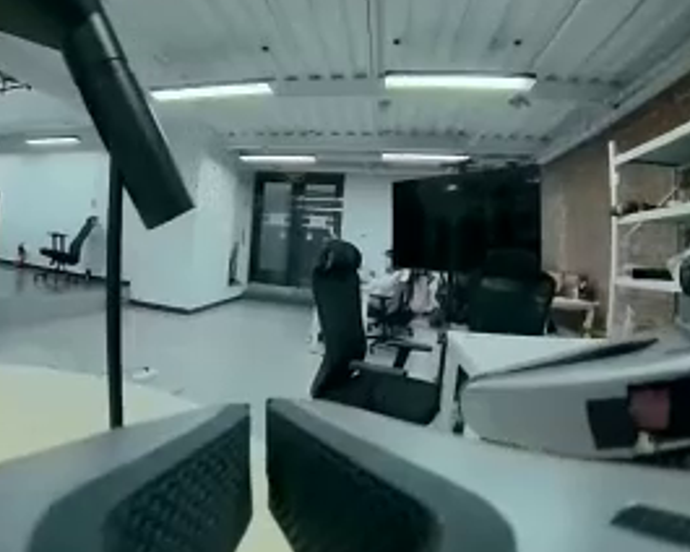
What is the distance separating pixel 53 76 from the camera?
3.25 metres

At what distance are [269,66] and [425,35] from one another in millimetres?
1603

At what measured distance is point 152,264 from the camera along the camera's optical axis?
17.161ft

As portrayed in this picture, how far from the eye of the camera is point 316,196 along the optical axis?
553.0cm

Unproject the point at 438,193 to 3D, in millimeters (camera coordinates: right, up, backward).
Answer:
(735, 617, -3048)

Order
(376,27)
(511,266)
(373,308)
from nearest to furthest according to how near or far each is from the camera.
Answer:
(511,266)
(376,27)
(373,308)

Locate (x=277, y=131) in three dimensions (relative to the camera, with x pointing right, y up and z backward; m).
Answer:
(-0.927, 2.065, -5.331)

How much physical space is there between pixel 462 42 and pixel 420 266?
1.99 metres

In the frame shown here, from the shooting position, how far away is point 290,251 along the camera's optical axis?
5663 mm

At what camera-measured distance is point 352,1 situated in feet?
8.43

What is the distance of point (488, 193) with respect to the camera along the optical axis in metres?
2.68

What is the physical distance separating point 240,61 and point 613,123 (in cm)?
404.4

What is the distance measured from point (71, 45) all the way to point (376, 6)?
3099 mm

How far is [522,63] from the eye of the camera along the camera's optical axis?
3429 mm

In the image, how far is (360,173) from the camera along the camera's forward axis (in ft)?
17.90

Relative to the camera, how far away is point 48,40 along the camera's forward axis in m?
0.21

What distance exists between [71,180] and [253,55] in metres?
3.40

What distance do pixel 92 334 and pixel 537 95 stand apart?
211.80 inches

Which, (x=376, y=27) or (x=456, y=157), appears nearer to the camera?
(x=376, y=27)

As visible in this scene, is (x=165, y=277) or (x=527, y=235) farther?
(x=165, y=277)

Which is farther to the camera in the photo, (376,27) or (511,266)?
(376,27)

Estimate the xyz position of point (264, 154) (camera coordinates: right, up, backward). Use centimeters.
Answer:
(-112.8, 173.5, -539.2)

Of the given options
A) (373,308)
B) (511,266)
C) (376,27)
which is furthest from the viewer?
(373,308)
